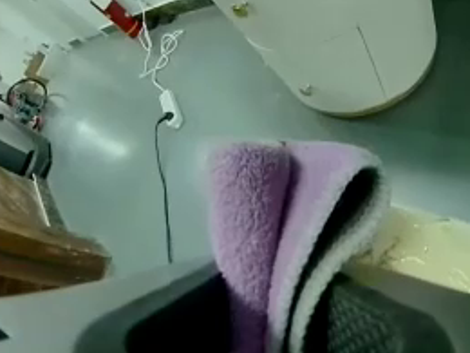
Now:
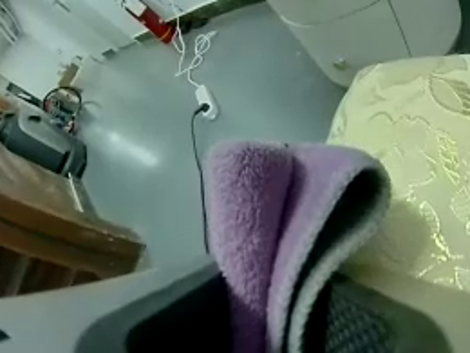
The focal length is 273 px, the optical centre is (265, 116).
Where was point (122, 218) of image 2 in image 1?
[86, 228]
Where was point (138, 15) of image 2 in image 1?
[103, 8]
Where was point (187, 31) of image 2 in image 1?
[153, 27]
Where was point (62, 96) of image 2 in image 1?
[27, 88]
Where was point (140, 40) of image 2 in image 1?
[106, 32]
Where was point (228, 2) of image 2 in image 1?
[195, 0]
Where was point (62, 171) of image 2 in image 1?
[26, 172]
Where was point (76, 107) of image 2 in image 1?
[42, 100]
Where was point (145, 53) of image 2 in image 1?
[112, 44]
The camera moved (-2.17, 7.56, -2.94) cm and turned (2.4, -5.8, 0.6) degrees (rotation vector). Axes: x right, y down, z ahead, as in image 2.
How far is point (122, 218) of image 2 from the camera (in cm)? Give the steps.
Same point in image 1: (86, 228)
Lens distortion: too large to triangulate
Depth ≈ 114.2 cm
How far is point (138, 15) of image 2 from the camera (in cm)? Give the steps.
Same point in image 1: (103, 8)
Lens distortion: too large to triangulate
Depth ≈ 179.2 cm
